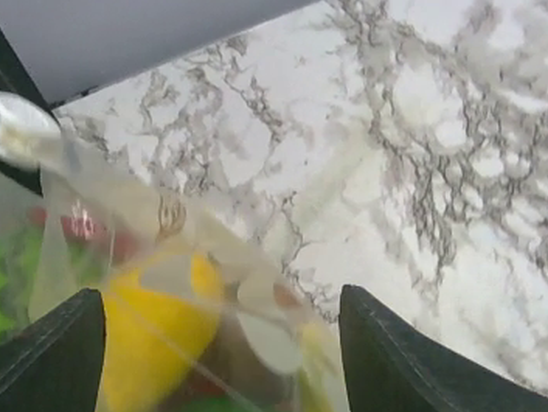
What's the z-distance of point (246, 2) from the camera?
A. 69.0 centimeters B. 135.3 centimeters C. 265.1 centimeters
A
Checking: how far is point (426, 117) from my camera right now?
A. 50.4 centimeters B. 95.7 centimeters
A
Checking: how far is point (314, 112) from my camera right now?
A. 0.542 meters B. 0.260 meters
A
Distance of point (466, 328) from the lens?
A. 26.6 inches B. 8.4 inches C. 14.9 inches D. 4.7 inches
C
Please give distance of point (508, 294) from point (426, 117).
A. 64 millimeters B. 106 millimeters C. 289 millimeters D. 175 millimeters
D
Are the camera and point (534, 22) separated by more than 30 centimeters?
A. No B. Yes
B
